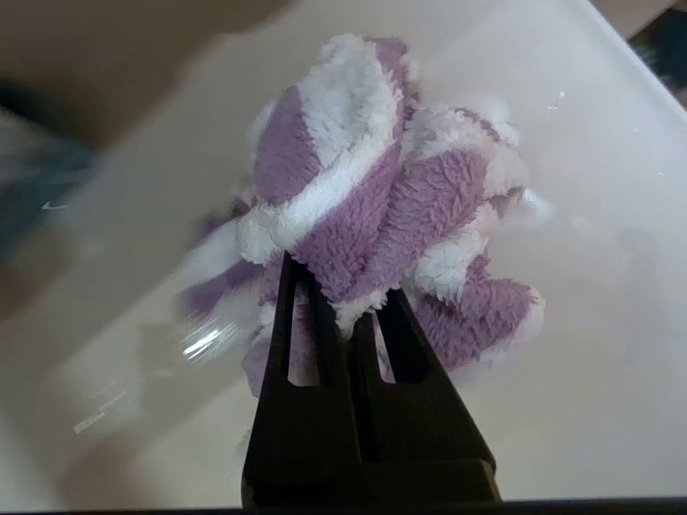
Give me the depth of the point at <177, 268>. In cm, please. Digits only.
29.5
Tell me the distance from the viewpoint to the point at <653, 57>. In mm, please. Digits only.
269
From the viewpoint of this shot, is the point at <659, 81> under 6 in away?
Nope
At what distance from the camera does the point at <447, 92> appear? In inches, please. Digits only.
10.5
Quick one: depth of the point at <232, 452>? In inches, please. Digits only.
10.3
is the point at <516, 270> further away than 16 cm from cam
Yep
